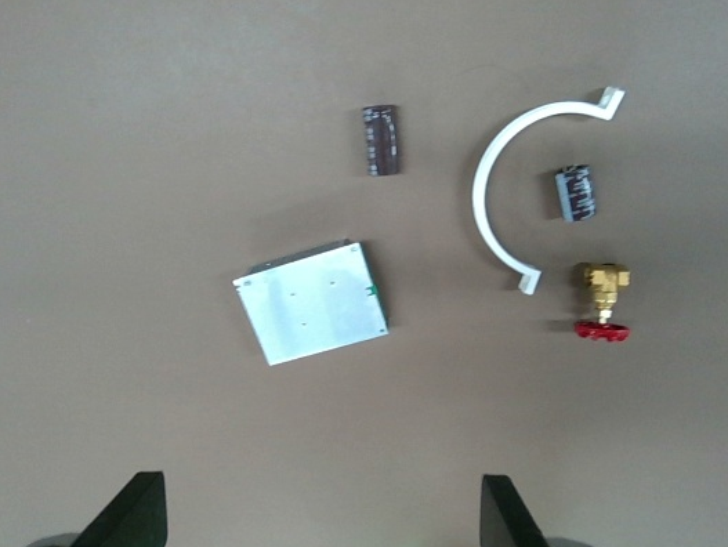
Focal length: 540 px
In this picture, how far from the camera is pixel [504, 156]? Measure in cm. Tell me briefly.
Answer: From where the picture was taken, pixel [504, 156] is about 51.5cm away.
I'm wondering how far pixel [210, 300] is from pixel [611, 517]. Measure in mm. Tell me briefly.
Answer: The direct distance between pixel [611, 517] and pixel [210, 300] works out to 538mm.
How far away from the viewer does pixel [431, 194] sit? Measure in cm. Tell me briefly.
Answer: From where the picture was taken, pixel [431, 194] is about 52.9cm away.
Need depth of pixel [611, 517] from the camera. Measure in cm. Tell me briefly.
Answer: The camera sees pixel [611, 517] at a depth of 63.2cm.
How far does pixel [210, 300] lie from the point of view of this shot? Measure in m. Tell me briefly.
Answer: The camera sees pixel [210, 300] at a depth of 0.574m.
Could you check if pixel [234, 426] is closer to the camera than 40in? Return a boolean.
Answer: True
